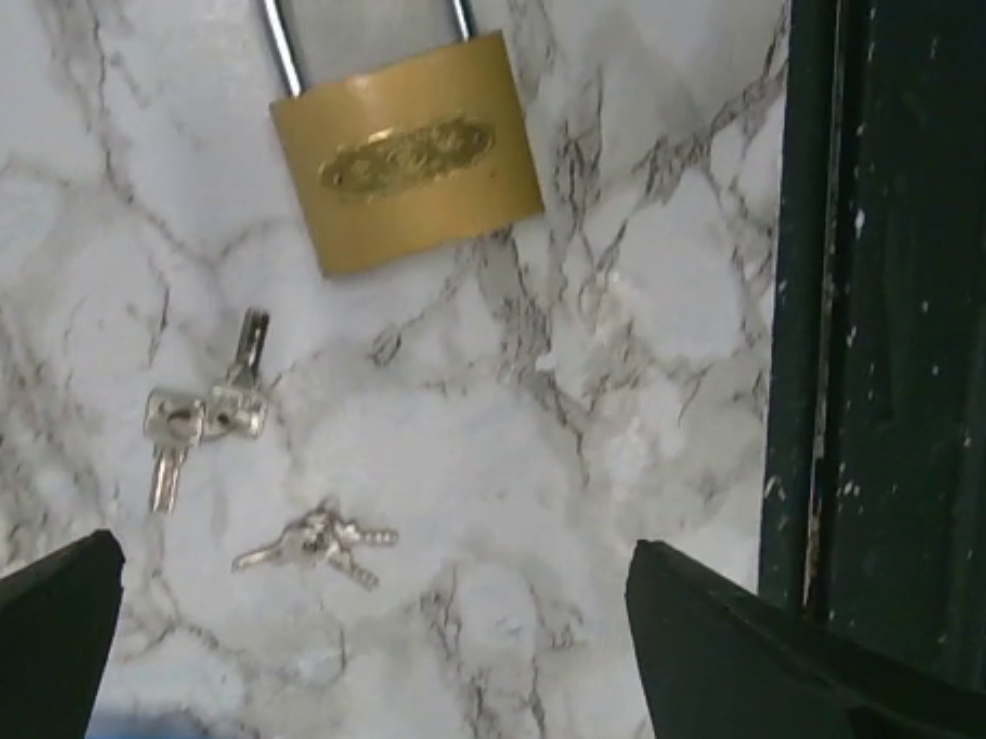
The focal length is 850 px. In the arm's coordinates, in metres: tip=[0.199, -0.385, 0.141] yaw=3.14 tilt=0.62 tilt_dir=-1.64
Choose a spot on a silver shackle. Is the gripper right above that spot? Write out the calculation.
Silver shackle: at (458, 14)
Going straight down, the gripper lands at: (372, 412)
Error right in the image ≈ 0.027 m
Error up in the image ≈ 0.115 m
Image right, in the arm's axes = (cos(yaw), sin(yaw)) = (cos(3.14), sin(3.14)) = (-1.000, 0.002)
Image up, in the arm's axes = (-sin(yaw), cos(yaw)) = (-0.002, -1.000)
Move = error right * image right + error up * image up = 0.027 * (-1.000, 0.002) + 0.115 * (-0.002, -1.000) = (-0.027, -0.115) m
Target = tip + move = (0.199, -0.385) + (-0.027, -0.115) = (0.172, -0.500) m
Distance to move = sqrt((-0.027)^2 + (-0.115)^2) = 0.118 m
Lined up (within 0.02 m)? 0.118 >= 0.02, so no
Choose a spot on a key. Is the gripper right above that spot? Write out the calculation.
Key: at (174, 419)
Going straight down, the gripper lands at: (372, 412)
Error right in the image ≈ -0.063 m
Error up in the image ≈ -0.001 m
Image right, in the arm's axes = (cos(yaw), sin(yaw)) = (cos(3.14), sin(3.14)) = (-1.000, 0.002)
Image up, in the arm's axes = (-sin(yaw), cos(yaw)) = (-0.002, -1.000)
Move = error right * image right + error up * image up = -0.063 * (-1.000, 0.002) + (-0.001) * (-0.002, -1.000) = (0.063, 0.001) m
Target = tip + move = (0.199, -0.385) + (0.063, 0.001) = (0.262, -0.384) m
Distance to move = sqrt(0.063^2 + 0.001^2) = 0.063 m
Lined up (within 0.02 m)? 0.063 >= 0.02, so no
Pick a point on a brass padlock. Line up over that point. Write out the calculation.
Brass padlock: at (410, 159)
Going straight down, the gripper lands at: (372, 412)
Error right in the image ≈ 0.012 m
Error up in the image ≈ 0.076 m
Image right, in the arm's axes = (cos(yaw), sin(yaw)) = (cos(3.14), sin(3.14)) = (-1.000, 0.002)
Image up, in the arm's axes = (-sin(yaw), cos(yaw)) = (-0.002, -1.000)
Move = error right * image right + error up * image up = 0.012 * (-1.000, 0.002) + 0.076 * (-0.002, -1.000) = (-0.012, -0.076) m
Target = tip + move = (0.199, -0.385) + (-0.012, -0.076) = (0.187, -0.461) m
Distance to move = sqrt((-0.012)^2 + (-0.076)^2) = 0.077 m
Lined up already (within 0.02 m)? 0.077 >= 0.02, so no
